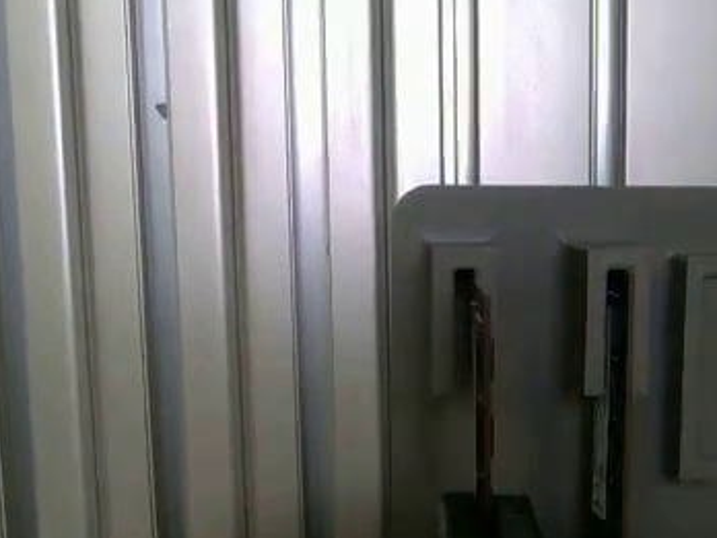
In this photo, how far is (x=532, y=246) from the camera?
20.0 centimetres

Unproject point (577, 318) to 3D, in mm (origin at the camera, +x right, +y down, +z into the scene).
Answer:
(54, 12, 196)

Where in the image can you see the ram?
[481,382]

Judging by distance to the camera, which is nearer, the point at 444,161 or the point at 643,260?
the point at 643,260

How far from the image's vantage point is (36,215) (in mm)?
215

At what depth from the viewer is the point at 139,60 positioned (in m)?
0.212

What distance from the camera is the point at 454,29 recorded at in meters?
0.208

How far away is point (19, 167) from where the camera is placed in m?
0.214

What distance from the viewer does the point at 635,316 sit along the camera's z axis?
0.184m

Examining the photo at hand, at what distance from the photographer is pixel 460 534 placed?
0.141 m

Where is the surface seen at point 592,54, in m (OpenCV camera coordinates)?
(0.060, -0.055, 0.207)

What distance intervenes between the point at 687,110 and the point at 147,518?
0.179 metres

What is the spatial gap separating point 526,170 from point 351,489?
96 mm

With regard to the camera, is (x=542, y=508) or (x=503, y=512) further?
(x=542, y=508)

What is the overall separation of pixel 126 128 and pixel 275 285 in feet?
0.178

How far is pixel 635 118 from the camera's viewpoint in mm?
207
